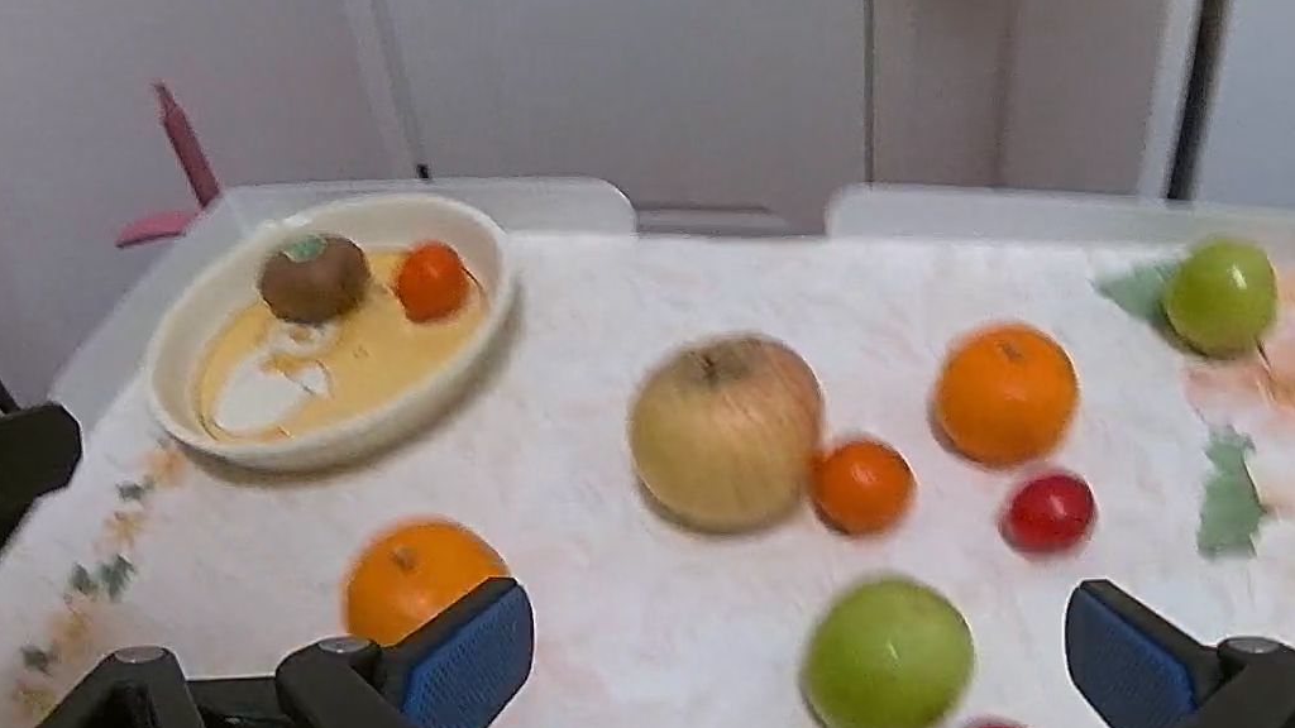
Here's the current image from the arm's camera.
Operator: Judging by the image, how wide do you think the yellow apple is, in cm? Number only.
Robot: 6.8
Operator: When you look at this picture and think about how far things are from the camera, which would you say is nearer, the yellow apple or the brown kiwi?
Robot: yellow apple
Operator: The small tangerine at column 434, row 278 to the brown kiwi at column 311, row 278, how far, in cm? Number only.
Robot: 6.9
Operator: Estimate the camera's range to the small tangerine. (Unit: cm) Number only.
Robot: 43.1
